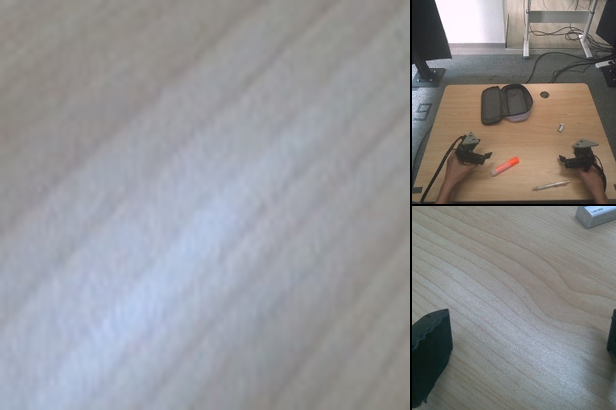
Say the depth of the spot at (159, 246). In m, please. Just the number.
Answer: 0.155
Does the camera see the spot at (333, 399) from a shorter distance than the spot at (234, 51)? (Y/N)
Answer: Y.
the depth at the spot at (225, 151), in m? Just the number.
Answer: 0.169
